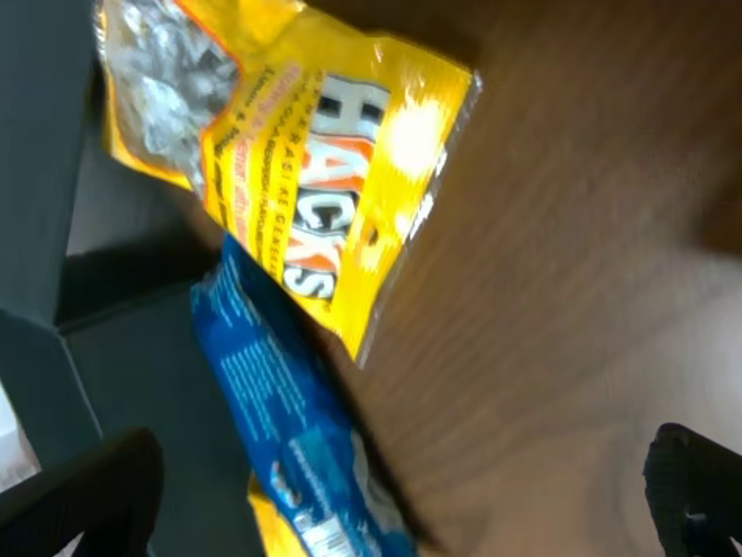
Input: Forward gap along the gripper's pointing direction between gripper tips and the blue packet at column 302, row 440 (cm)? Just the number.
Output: 9.5
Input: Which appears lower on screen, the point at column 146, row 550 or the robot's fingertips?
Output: the point at column 146, row 550
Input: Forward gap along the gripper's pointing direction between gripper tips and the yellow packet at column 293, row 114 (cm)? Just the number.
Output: 8.3
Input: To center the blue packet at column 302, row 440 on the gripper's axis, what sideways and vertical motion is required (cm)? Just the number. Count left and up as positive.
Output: [4.1, -8.0]
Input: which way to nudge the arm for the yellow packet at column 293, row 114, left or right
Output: left
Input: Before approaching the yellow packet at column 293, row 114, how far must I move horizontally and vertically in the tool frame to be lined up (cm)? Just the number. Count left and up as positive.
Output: [3.1, 5.3]
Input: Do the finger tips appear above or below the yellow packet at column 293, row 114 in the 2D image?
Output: below
